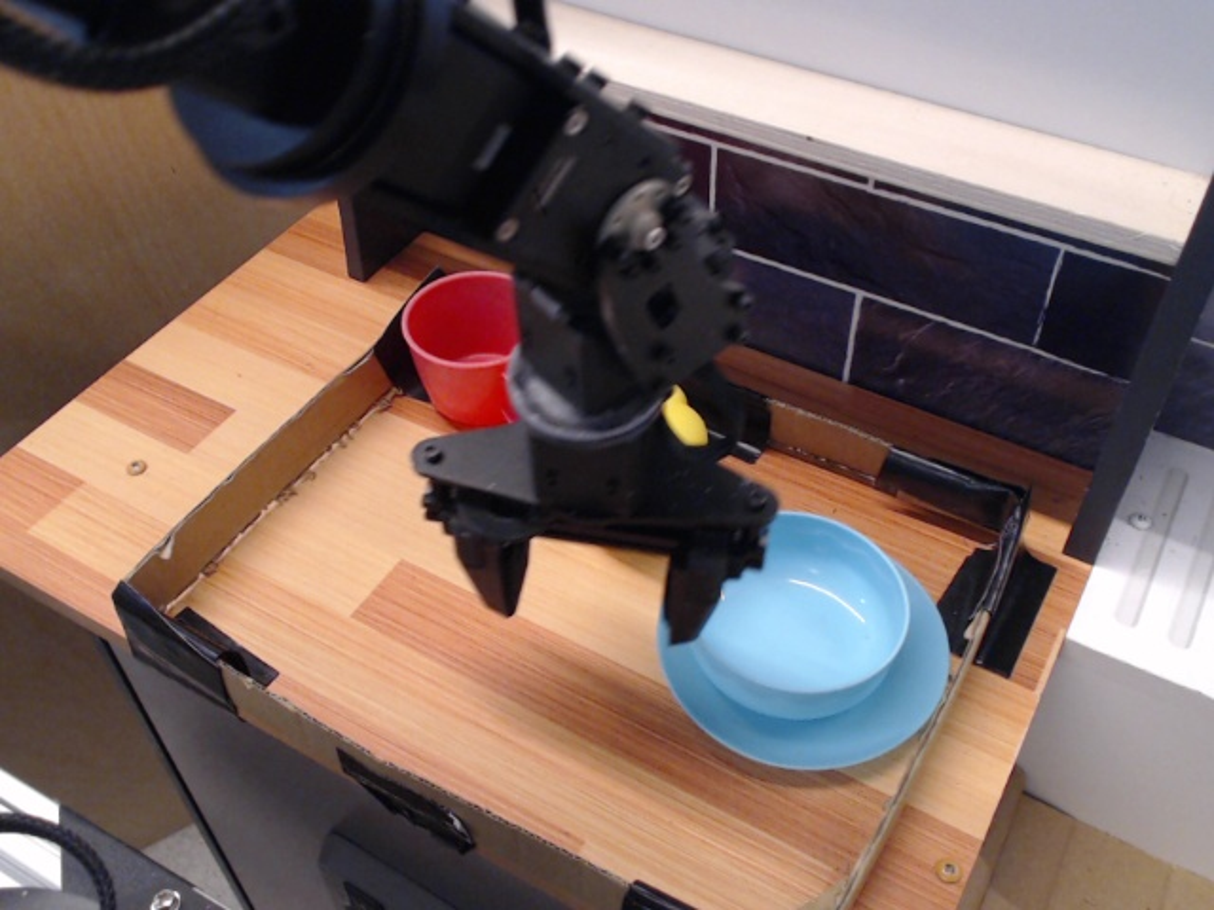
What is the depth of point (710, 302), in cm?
25.8
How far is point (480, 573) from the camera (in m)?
0.347
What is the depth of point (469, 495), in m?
0.331
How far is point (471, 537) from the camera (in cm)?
33.0
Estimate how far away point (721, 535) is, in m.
0.323
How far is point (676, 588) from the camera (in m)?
0.331
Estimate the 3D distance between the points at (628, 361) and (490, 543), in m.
0.100
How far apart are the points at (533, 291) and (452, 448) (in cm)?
8.5
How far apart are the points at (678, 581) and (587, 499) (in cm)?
4.0
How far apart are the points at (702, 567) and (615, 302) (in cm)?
11.3
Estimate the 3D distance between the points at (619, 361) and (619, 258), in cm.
4.3
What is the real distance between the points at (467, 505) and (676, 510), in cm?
6.2
